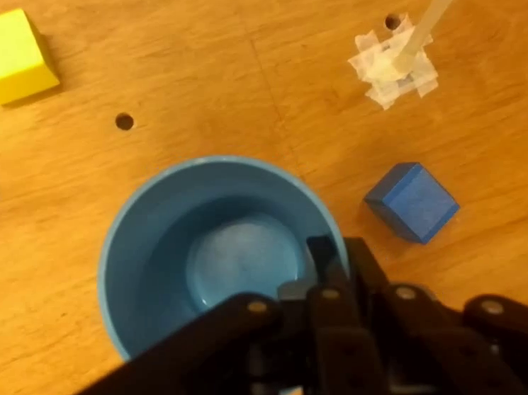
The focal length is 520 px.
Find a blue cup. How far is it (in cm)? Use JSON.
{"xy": [214, 224], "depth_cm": 21.4}
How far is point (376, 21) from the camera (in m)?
0.291
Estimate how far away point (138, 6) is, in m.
0.276
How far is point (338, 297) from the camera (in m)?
0.126
